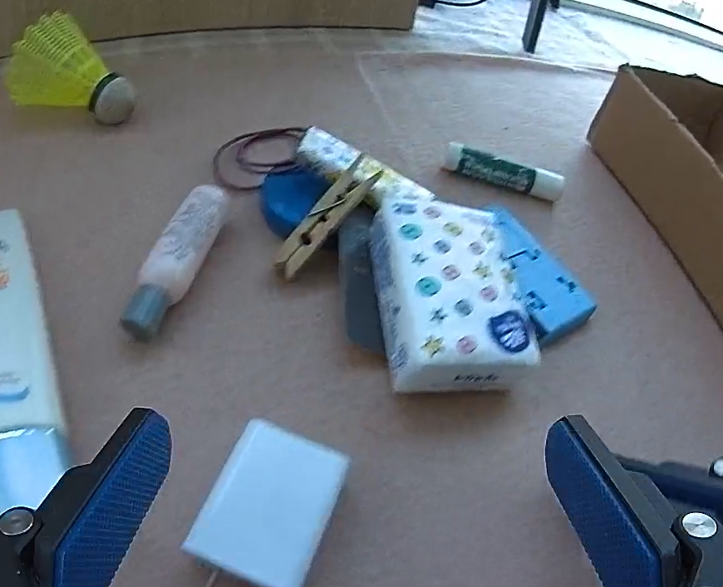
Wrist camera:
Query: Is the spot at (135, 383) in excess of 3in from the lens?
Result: Yes.
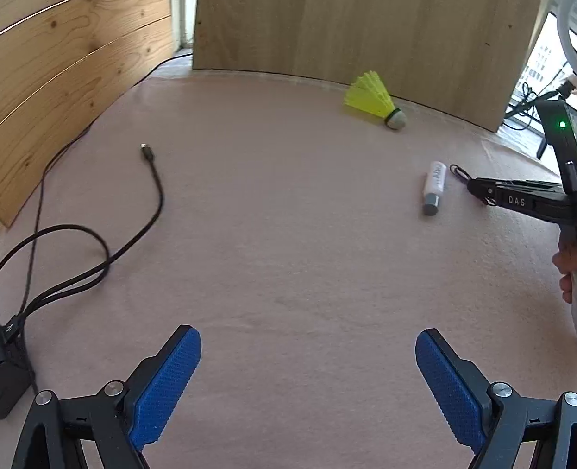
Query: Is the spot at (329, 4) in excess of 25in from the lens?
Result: No.
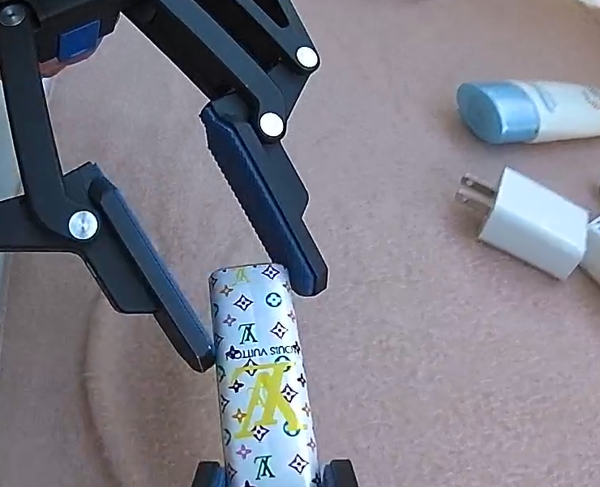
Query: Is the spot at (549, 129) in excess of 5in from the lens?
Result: Yes.
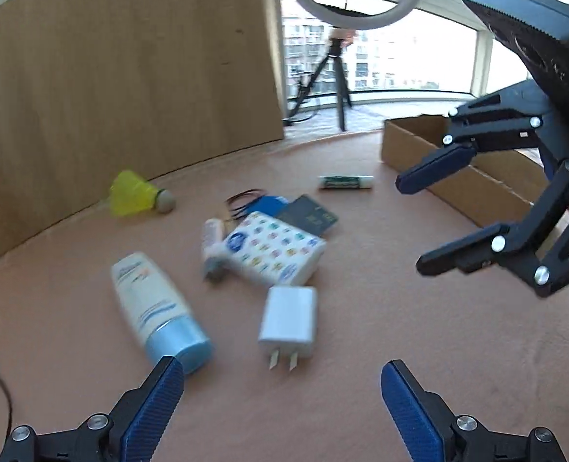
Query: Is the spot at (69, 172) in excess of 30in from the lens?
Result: No.
